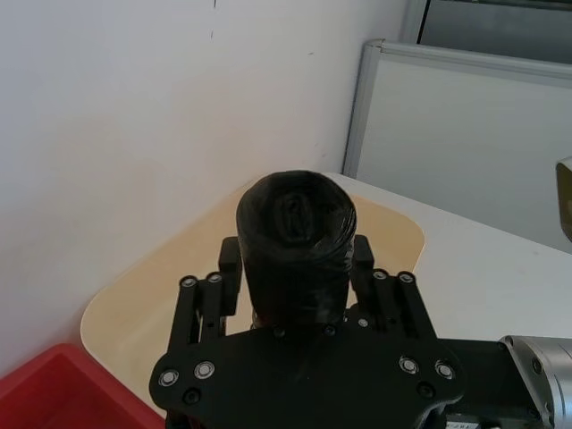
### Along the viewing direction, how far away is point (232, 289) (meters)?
Depth: 0.152 m.

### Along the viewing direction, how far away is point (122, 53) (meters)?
Depth: 0.272 m.

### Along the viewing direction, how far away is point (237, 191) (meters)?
Depth: 0.494 m.

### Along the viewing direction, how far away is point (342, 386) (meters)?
Depth: 0.111 m.

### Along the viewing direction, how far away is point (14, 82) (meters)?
Depth: 0.220 m.

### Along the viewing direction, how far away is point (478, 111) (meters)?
Depth: 0.663 m.

